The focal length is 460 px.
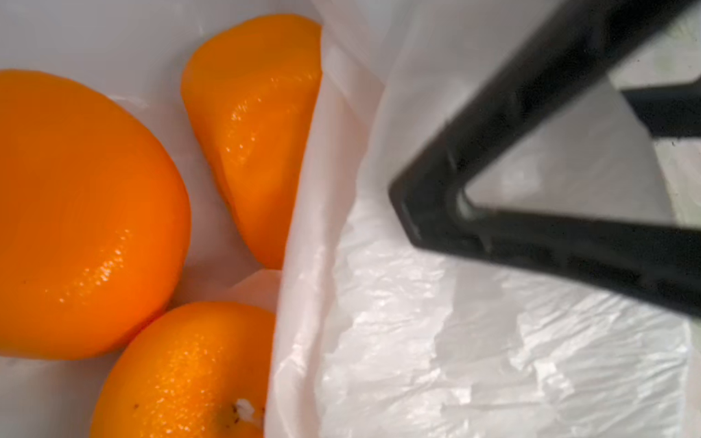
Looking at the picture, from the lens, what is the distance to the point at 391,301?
0.12 m

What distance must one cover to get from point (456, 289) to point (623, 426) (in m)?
0.05

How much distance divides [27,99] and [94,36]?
2.97 inches

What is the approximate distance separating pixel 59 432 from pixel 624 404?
0.548ft

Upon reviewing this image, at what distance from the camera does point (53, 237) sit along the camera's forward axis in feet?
0.40

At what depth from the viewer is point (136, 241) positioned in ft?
0.43

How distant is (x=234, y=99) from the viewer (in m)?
0.15

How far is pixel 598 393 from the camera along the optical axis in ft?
0.34

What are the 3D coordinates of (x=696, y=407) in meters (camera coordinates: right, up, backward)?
(0.198, -0.099, -0.231)

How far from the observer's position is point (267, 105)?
0.516 ft

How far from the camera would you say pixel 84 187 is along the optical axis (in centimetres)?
12.8

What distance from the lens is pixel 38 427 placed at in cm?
14.5

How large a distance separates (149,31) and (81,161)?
0.09 meters

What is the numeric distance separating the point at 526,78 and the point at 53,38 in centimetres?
18.1

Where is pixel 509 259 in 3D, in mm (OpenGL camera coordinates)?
(33, -8, -93)

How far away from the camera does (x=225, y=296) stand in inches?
6.64

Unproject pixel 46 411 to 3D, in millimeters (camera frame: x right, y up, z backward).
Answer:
(-95, -57, -147)
